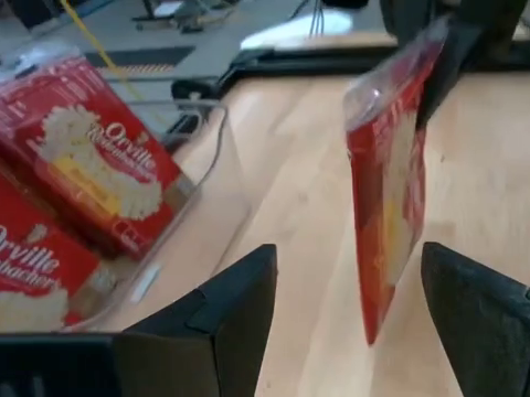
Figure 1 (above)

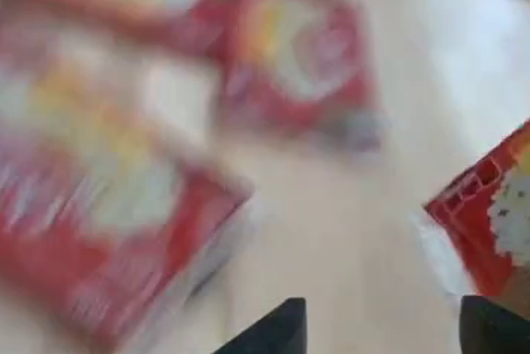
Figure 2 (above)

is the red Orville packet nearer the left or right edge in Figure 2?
left
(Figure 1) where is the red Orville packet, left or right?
left
